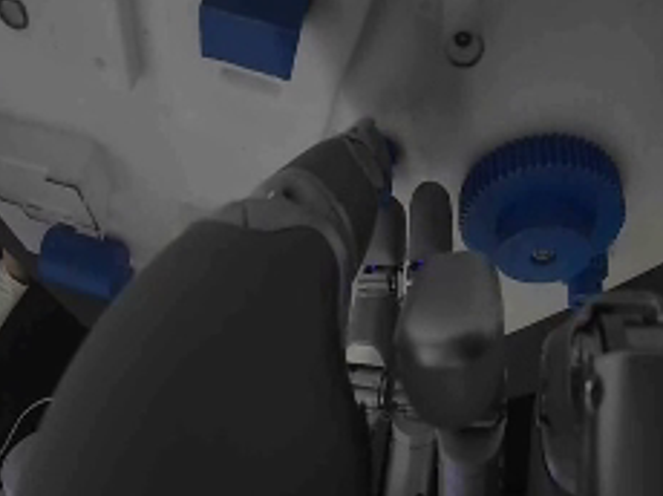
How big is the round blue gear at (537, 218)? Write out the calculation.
Actual span: about 4.8 cm
Endpoints: (517, 280), (566, 135)
Span in the image = sqrt((566 - 517)^2 + (280 - 135)^2) = 153 px
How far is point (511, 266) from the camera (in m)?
0.133
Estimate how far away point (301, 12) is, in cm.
7.4
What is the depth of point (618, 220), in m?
0.107
